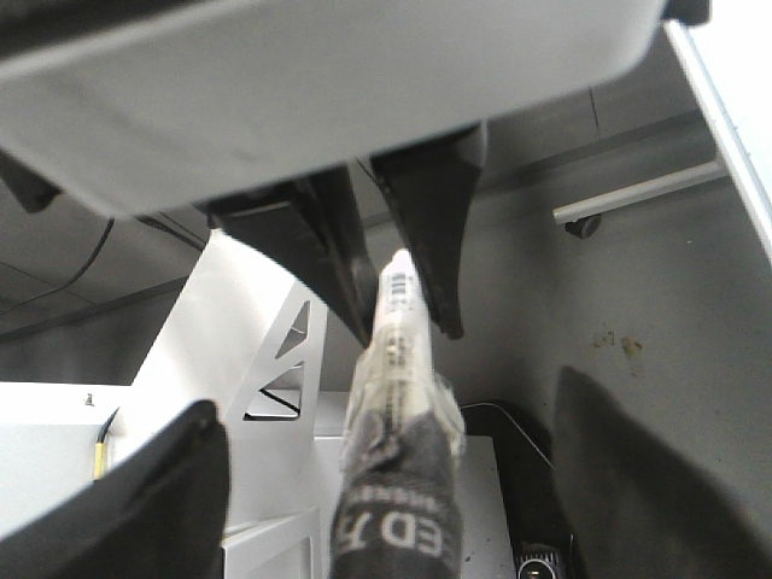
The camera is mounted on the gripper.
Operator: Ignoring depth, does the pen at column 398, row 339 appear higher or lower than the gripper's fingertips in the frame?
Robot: higher
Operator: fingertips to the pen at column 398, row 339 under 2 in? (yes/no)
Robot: yes
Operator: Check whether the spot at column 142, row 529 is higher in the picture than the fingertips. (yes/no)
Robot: no
